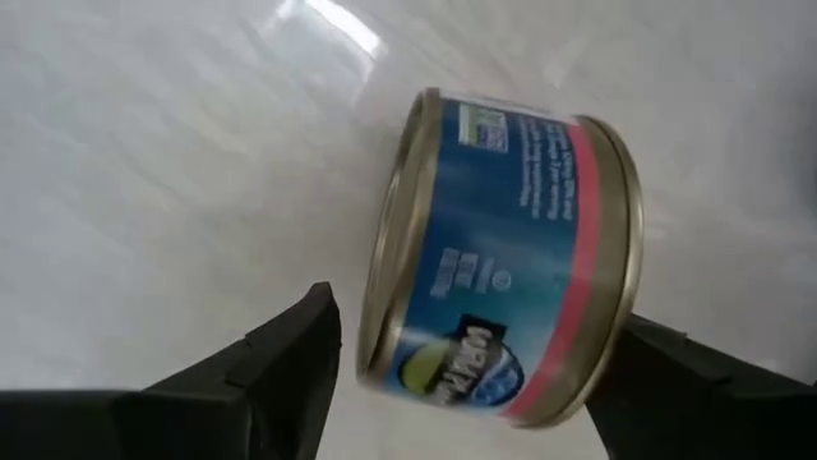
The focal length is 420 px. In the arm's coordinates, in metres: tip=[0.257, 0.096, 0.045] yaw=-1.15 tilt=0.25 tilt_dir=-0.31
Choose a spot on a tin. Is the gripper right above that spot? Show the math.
Tin: pixel (503, 256)
Where the gripper would land: (450, 302)
Gap right in the picture: about 0.000 m
Gap up in the picture: about 0.020 m
Picture right, in the arm's axes = (cos(yaw), sin(yaw)) = (cos(-1.15), sin(-1.15)) = (0.408, -0.913)
Picture up, in the arm's axes = (-sin(yaw), cos(yaw)) = (0.913, 0.408)
Move = gap right * picture right + gap up * picture up = 0.000 * (0.408, -0.913) + 0.020 * (0.913, 0.408) = (0.018, 0.008) m
Target = tip + move = (0.257, 0.096) + (0.018, 0.008) = (0.275, 0.104) m
Length of the move = sqrt(0.018^2 + 0.008^2) = 0.01970 m
Lined up (within 0.02 m)? 0.01970 < 0.02, so yes
